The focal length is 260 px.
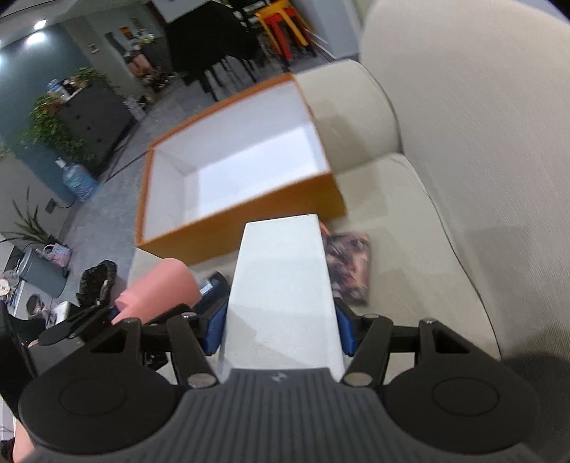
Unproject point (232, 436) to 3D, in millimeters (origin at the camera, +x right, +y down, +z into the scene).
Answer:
(-10, 37, 41)

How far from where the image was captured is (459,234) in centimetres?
29.0

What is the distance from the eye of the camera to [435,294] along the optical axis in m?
0.275

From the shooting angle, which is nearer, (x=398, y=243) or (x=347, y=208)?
(x=398, y=243)

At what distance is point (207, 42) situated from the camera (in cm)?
157.8

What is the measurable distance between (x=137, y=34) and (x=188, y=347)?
649.7cm

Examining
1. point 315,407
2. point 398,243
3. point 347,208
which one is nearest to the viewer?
point 315,407

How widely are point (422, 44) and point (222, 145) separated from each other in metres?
0.387

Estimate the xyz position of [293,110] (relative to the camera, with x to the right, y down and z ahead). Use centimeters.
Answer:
(1.9, -22.9, 42.6)

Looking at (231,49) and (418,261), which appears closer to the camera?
(418,261)

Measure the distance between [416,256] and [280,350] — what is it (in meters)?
0.270

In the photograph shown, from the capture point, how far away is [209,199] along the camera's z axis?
18.73 inches

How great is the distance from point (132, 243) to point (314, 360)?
5.009ft

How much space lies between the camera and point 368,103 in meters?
0.439

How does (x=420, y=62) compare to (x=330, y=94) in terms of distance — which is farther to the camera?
(x=330, y=94)

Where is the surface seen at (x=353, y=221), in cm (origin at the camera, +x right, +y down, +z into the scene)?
(9.9, -3.0, 36.5)

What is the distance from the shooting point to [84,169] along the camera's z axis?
219.6 centimetres

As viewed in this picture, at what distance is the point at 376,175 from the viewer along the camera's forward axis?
1.315 feet

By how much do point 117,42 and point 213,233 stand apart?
5.583 meters

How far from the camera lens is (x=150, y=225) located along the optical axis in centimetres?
39.1

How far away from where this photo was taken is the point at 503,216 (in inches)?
7.90

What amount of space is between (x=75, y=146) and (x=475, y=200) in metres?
3.209

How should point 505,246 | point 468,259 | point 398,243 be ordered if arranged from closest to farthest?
1. point 505,246
2. point 468,259
3. point 398,243
